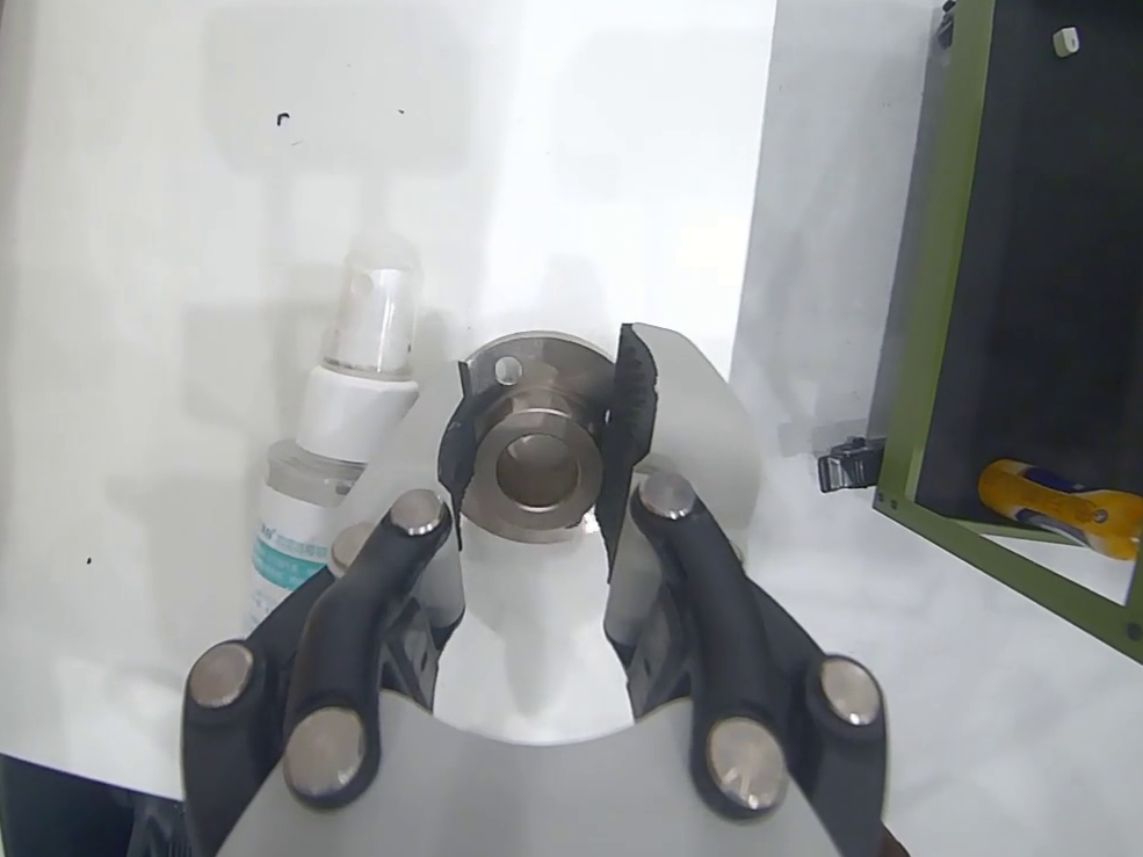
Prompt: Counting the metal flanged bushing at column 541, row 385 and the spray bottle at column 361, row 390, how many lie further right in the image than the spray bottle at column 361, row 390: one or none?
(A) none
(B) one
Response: B

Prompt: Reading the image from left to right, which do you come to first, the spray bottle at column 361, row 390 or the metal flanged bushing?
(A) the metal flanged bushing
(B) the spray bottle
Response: B

